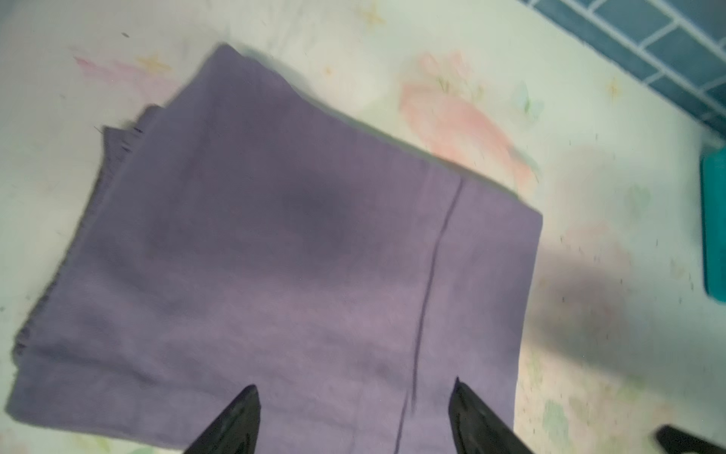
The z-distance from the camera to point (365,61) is 0.24 m.
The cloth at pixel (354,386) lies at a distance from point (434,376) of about 0.07 m.
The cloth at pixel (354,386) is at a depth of 0.20 m.
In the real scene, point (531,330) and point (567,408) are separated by 0.09 m, point to point.
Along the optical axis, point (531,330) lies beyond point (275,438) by 0.08 m.
